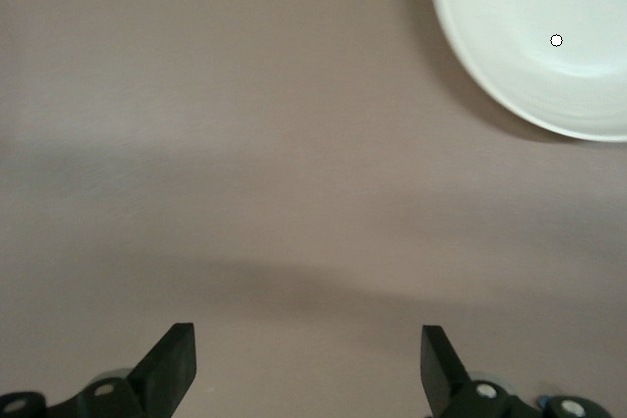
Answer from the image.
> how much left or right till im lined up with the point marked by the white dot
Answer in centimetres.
right 14.1 cm
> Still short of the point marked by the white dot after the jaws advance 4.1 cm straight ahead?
yep
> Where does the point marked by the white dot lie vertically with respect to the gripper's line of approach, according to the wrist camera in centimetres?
up 14.8 cm
